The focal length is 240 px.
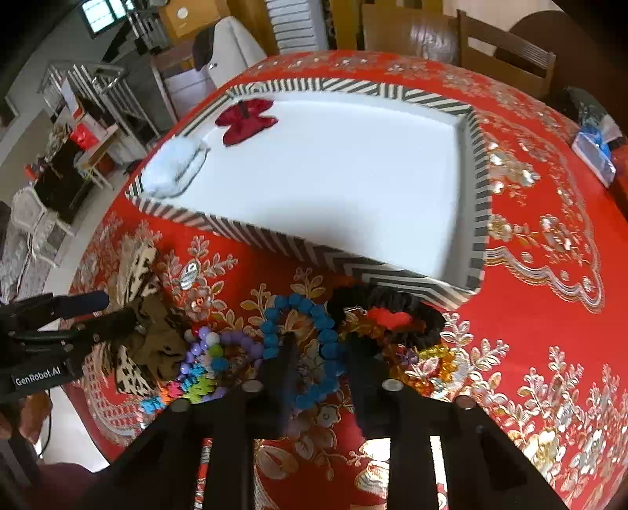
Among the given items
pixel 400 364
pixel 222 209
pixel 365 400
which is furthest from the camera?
pixel 222 209

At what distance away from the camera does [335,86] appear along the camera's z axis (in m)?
0.224

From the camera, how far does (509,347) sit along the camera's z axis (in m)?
0.122

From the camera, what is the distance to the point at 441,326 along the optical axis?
0.119 metres

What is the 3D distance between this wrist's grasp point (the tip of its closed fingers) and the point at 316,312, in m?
0.020

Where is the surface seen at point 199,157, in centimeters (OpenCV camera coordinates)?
(-13.2, -13.7, 22.7)

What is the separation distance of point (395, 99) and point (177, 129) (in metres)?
0.347

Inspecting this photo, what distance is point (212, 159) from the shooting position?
23.6 centimetres

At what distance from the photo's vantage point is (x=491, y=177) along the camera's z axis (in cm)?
17.7

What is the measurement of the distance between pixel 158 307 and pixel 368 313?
0.148m

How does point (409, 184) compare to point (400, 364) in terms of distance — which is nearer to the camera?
point (400, 364)

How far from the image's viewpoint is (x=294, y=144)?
21.9 cm

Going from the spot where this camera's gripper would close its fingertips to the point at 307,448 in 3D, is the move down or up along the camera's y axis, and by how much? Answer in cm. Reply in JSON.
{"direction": "down", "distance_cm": 6.6}

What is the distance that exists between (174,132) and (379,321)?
16.93 inches

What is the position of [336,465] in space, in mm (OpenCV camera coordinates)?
(12, 112, 113)

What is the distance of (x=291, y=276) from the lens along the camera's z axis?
0.166 m

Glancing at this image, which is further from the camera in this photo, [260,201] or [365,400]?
[260,201]

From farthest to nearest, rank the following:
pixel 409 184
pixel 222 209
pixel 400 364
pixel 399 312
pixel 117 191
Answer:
pixel 117 191
pixel 222 209
pixel 409 184
pixel 399 312
pixel 400 364

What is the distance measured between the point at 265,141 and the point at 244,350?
0.213m

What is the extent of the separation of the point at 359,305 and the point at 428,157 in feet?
0.522

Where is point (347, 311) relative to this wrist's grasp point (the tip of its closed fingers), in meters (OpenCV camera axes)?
(0.018, -0.016, 0.018)

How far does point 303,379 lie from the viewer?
5.40 inches

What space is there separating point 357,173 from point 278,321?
0.136 metres

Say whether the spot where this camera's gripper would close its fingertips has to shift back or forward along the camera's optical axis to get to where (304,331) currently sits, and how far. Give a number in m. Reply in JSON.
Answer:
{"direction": "forward", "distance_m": 0.020}

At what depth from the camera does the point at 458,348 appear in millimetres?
129

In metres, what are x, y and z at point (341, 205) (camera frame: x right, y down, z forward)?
(0.019, -0.056, 0.180)

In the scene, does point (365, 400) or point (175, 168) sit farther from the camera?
point (175, 168)
